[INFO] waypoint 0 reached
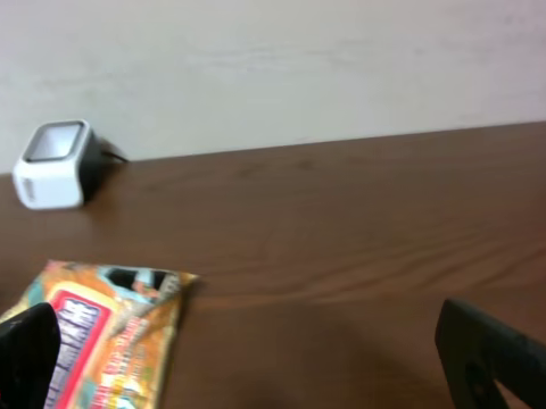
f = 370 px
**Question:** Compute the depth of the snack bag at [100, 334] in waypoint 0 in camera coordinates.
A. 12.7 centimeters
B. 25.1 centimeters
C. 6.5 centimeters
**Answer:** B

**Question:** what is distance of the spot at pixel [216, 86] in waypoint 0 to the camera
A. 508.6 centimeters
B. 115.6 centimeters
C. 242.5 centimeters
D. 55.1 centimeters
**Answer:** D

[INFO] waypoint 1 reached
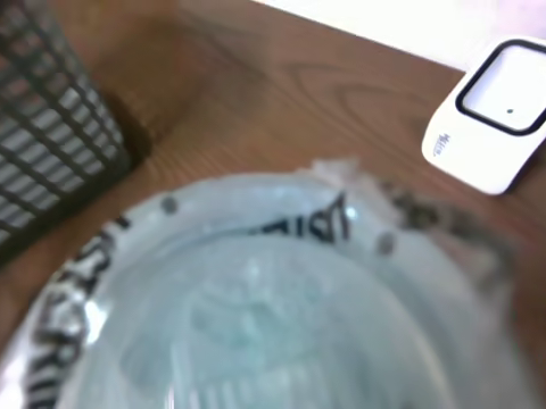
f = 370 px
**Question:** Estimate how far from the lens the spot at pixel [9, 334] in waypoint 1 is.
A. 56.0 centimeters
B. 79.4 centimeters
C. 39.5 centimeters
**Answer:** C

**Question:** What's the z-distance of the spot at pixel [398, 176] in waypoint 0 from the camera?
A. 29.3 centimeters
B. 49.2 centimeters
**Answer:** B

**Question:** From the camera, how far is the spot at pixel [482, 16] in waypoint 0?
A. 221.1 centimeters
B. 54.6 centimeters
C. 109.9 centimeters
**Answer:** B

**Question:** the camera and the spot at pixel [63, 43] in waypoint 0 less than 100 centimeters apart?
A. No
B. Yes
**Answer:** B

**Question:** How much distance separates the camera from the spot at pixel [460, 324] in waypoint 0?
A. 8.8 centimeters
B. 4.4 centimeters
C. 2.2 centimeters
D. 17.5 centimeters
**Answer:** A

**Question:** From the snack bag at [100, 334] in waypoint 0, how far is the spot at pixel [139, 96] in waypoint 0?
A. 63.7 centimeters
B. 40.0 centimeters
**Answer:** B

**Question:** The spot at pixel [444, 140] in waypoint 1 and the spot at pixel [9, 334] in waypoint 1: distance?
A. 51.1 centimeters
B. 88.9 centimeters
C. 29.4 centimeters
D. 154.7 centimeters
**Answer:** A

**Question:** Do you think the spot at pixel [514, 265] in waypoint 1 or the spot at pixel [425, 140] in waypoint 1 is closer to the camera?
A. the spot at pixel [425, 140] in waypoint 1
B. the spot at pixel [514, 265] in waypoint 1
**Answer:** B

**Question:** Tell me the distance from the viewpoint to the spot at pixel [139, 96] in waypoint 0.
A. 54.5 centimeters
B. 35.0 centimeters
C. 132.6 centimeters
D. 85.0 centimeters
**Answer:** A

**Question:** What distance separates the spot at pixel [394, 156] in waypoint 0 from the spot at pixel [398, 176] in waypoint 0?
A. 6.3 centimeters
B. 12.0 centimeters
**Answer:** A

